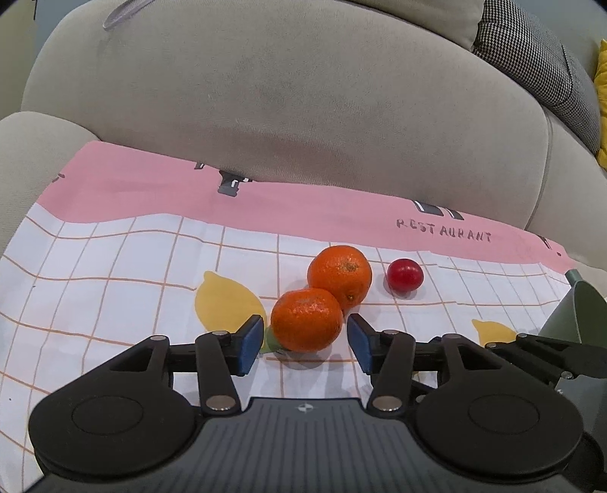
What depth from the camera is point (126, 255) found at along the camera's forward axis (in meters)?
0.195

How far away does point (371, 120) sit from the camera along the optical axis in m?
0.330

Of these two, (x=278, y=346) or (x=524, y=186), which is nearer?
(x=278, y=346)

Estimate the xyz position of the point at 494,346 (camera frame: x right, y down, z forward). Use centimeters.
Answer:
(11.9, 5.9, 14.3)

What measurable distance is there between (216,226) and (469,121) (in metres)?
0.383

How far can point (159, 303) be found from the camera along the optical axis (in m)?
0.176

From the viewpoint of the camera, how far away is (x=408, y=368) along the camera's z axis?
76 mm

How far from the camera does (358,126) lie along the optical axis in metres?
0.332

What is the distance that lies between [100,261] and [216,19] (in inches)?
12.52

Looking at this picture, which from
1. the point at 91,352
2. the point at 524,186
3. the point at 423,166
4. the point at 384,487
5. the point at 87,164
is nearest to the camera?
the point at 384,487

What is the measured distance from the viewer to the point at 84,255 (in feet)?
0.632

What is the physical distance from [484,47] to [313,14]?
1.120ft

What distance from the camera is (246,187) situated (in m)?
0.281

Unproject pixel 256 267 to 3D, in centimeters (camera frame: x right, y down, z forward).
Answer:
(-3.9, 1.1, 22.3)

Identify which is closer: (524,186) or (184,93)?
(184,93)

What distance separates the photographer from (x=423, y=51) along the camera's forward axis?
11.87 inches

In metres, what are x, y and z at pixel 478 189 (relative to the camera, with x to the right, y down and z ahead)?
(0.281, -0.103, 0.387)

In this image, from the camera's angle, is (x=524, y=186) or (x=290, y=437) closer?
(x=290, y=437)

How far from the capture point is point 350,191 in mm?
348

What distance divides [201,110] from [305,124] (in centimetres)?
13.2

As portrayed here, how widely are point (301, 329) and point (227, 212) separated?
14.4 cm

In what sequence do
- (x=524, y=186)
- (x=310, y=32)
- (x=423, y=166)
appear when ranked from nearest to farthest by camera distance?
(x=310, y=32), (x=423, y=166), (x=524, y=186)

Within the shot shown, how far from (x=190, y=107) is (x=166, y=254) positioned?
0.210m
